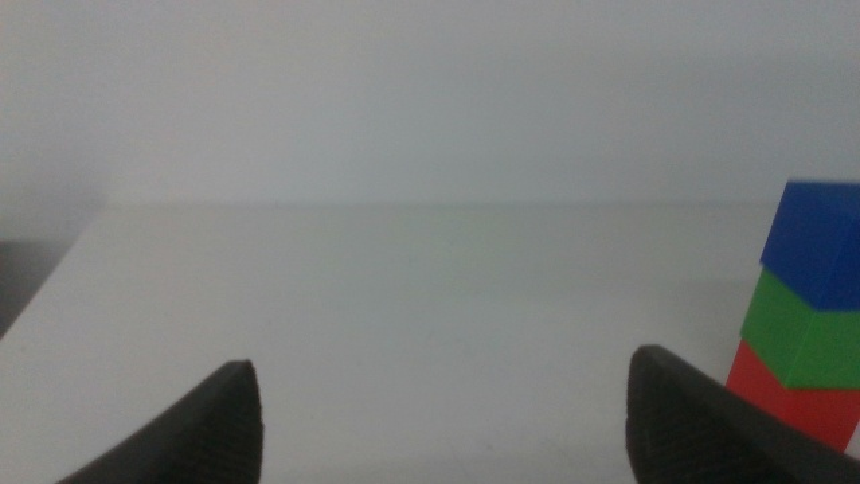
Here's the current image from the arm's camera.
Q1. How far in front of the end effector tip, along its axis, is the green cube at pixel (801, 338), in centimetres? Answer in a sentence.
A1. The forward distance from the fingertips along the gripper's pointing direction to the green cube at pixel (801, 338) is 16.9 centimetres.

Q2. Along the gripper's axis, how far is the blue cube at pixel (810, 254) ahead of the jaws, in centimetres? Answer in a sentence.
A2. The forward offset of the blue cube at pixel (810, 254) from the gripper's fingertips along the gripper's axis is 17.8 centimetres.

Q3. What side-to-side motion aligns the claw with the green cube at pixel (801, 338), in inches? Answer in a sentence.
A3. Measured left/right from the fingertips, the green cube at pixel (801, 338) sits 7.2 inches right.

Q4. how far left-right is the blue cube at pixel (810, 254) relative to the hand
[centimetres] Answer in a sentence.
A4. Laterally, the blue cube at pixel (810, 254) lies away from the gripper tips by 18.4 centimetres right.

